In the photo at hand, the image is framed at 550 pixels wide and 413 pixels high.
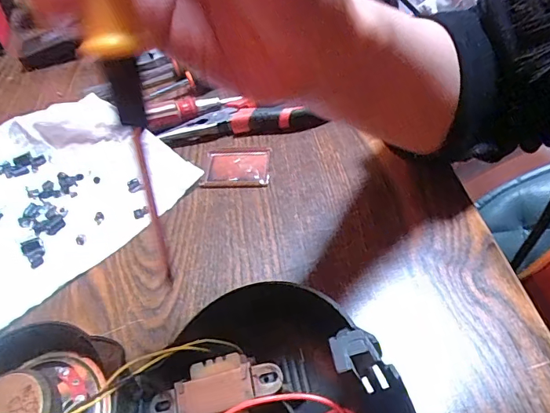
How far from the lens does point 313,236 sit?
0.284 meters

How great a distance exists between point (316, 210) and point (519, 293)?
0.128 metres

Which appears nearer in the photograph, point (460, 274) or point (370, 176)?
point (460, 274)

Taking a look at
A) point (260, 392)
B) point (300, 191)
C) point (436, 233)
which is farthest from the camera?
point (300, 191)

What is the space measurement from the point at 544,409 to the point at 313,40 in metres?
0.195

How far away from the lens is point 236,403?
0.593ft

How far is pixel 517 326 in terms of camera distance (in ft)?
0.769

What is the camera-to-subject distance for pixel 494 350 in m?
0.228

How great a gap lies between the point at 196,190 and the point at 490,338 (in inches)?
8.18

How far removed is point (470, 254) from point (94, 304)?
0.748 ft

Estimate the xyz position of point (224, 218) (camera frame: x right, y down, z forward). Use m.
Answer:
(-0.034, 0.008, 0.304)

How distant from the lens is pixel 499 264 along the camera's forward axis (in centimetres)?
25.9

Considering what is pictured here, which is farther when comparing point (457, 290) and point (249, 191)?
point (249, 191)

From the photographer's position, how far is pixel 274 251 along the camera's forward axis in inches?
11.03

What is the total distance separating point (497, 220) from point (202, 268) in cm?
39.8

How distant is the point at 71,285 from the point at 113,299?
32 millimetres

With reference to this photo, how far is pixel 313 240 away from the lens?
282 millimetres

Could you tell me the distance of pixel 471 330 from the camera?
23.7 centimetres

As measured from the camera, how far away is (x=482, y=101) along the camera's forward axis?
275 millimetres

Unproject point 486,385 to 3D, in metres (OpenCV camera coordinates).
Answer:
(0.102, 0.087, 0.216)

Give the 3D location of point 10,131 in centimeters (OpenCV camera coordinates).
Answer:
(-21.8, -6.2, 36.6)

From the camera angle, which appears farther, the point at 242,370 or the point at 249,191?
the point at 249,191

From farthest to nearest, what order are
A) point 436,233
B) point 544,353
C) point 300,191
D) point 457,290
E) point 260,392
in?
point 300,191 > point 436,233 > point 457,290 > point 544,353 > point 260,392
